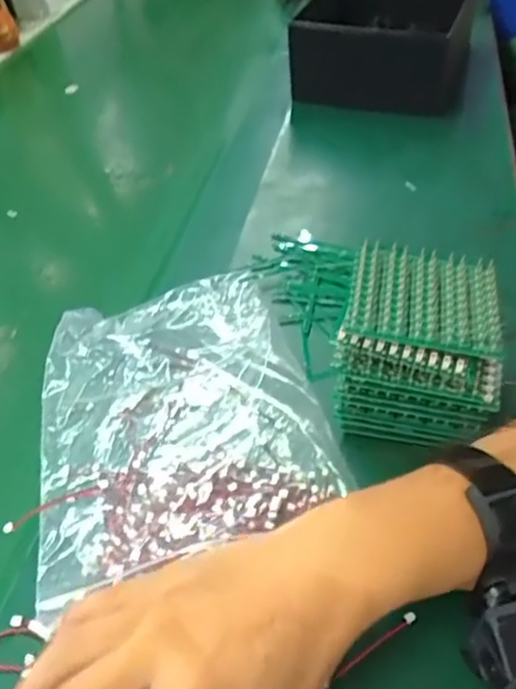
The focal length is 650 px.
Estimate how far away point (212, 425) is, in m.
0.396
